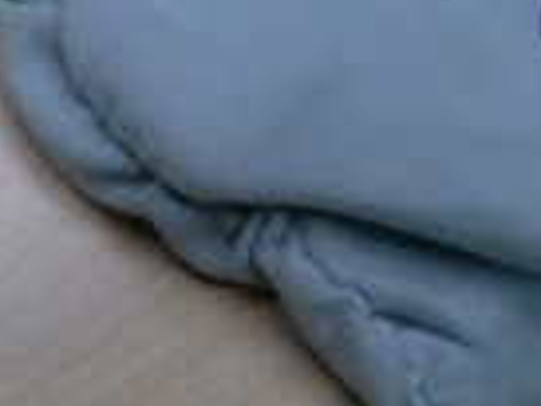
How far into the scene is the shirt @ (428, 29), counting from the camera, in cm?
12.5 centimeters.
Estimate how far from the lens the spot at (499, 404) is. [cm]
9.8 centimeters.
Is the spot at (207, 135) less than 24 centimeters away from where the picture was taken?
Yes.
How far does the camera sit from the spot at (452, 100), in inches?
4.5 inches.
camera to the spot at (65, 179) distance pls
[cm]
11.4 centimeters.
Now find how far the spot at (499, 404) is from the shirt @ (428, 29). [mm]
52 millimeters.
